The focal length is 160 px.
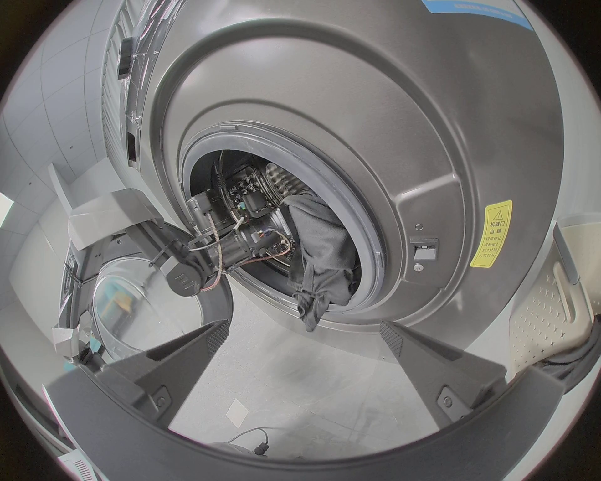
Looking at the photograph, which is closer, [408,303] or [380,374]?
[408,303]

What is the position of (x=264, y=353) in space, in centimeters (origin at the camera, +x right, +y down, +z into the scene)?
(-15.0, 45.5, 56.9)

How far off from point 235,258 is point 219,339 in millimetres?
159

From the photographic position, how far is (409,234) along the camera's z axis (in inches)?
4.16

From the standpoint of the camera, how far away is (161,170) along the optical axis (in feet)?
0.693

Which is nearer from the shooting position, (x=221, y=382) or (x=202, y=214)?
(x=202, y=214)

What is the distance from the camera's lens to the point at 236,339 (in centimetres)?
67.4

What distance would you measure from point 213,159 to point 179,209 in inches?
6.09

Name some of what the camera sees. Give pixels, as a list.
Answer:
- garment (323,250)

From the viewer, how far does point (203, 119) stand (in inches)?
4.59

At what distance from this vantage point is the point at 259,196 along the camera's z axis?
10.30 inches

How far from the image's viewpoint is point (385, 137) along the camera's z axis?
73 mm

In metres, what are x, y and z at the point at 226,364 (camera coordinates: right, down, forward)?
(-0.335, 0.555, 0.581)

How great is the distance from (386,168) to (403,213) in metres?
0.033

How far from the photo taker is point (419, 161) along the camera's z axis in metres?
0.072

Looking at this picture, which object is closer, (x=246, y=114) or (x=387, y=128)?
(x=387, y=128)

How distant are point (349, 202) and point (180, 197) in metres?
0.306

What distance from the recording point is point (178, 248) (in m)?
0.207
